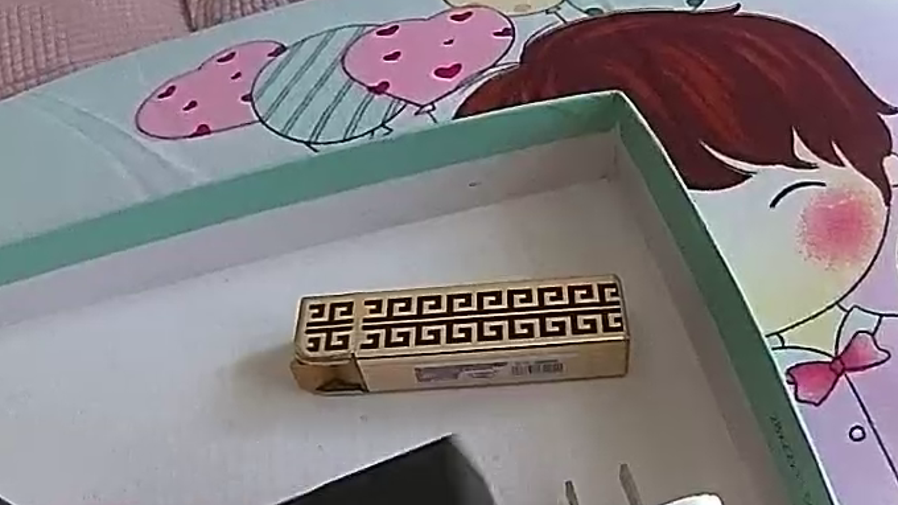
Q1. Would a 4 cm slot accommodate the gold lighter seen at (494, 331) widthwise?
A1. yes

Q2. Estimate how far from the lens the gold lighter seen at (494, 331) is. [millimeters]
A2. 190 mm

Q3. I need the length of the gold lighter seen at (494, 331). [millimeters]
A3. 80 mm

